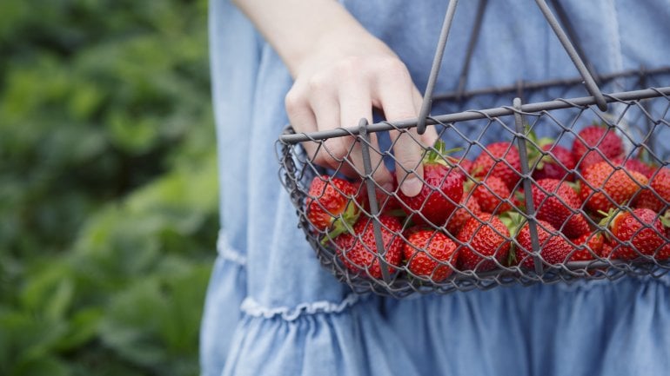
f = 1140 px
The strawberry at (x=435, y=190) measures 38 millimetres across.
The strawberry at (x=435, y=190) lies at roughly 695 millimetres from the camera.
